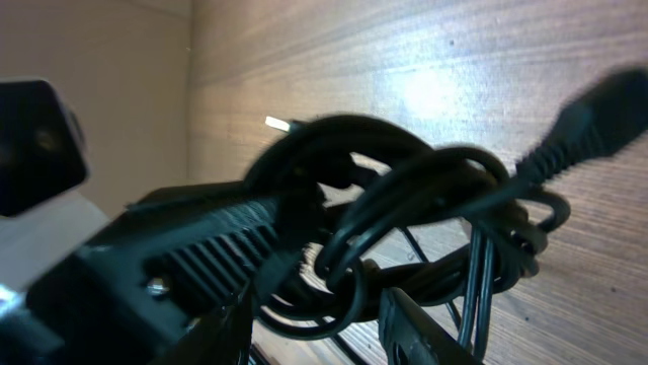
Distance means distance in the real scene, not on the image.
Euclidean distance the spot at column 98, row 310 to the spot at column 604, row 75 - 0.279 meters
camera-to-spot at column 166, row 307 distance - 0.113 meters
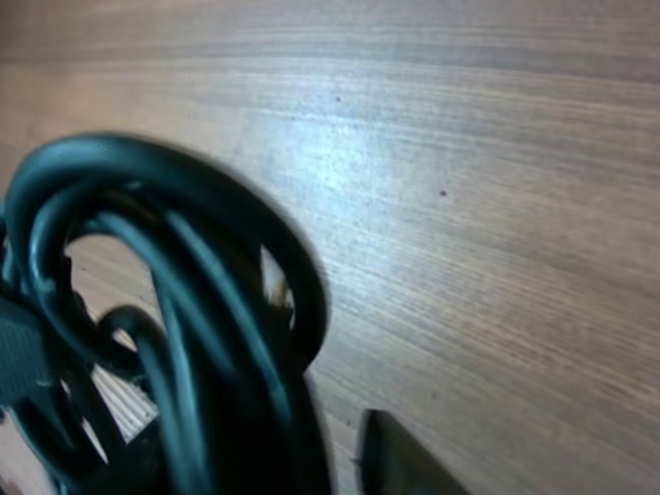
Euclidean distance the spot at column 435, row 22 to the spot at column 277, row 415 - 0.312 meters
camera-to-spot at column 435, row 22 distance - 0.329 meters
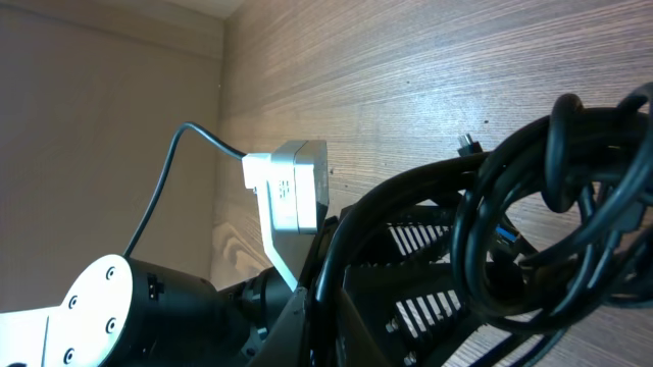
Euclidean distance the spot at column 536, row 113 to the spot at column 294, row 82 - 0.412 meters
camera-to-spot at column 536, row 113 distance - 0.261 meters
